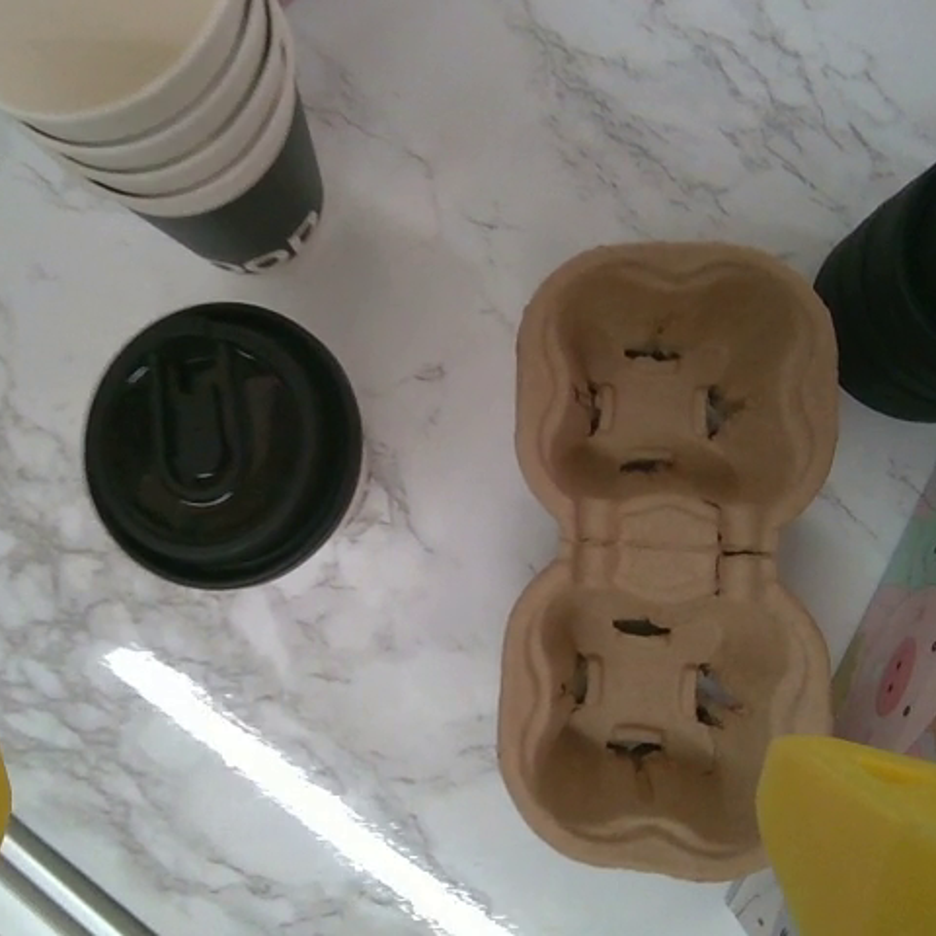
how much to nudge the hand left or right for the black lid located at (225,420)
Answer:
left by 4.6 cm
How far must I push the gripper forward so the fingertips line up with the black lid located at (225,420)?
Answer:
13.8 cm
